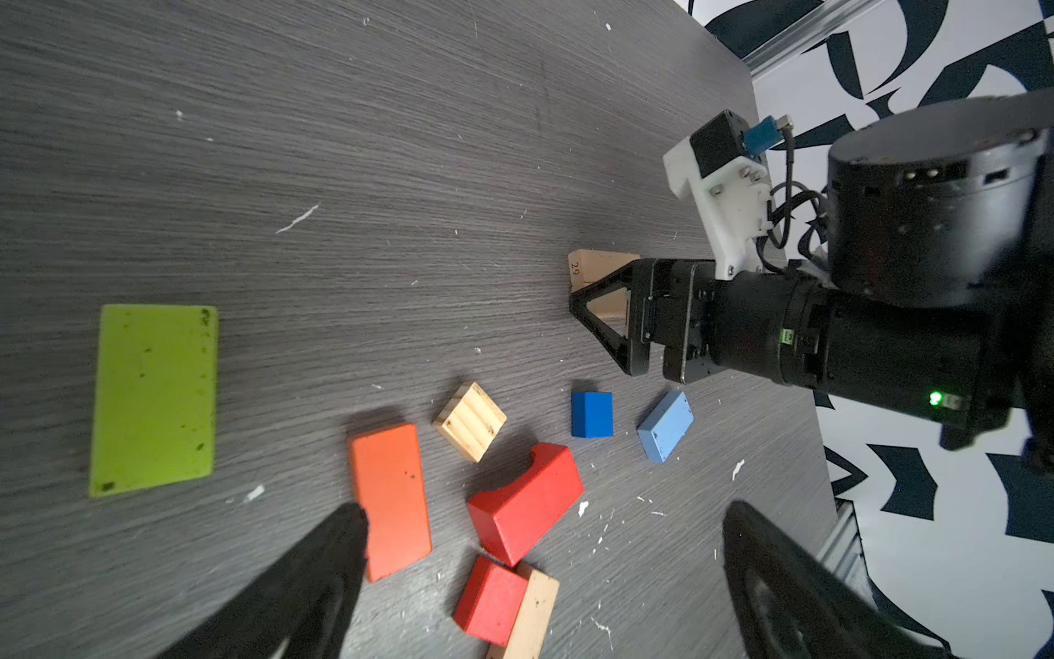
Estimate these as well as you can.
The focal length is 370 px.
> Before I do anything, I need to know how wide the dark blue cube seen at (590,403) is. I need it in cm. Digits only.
3.0
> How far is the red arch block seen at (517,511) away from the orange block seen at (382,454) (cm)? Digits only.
7.6
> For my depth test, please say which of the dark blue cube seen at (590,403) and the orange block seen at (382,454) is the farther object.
dark blue cube
